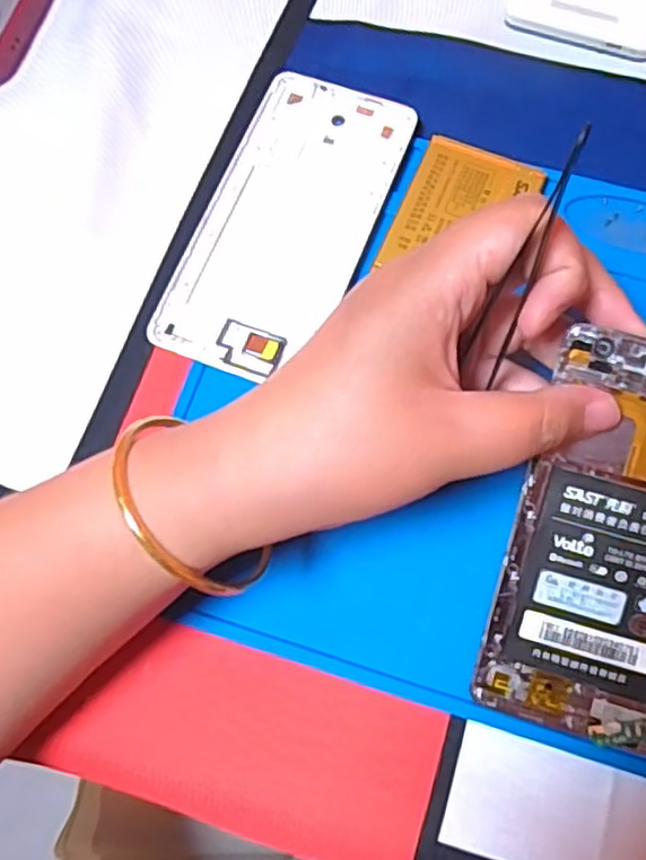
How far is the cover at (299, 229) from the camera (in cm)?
32.1
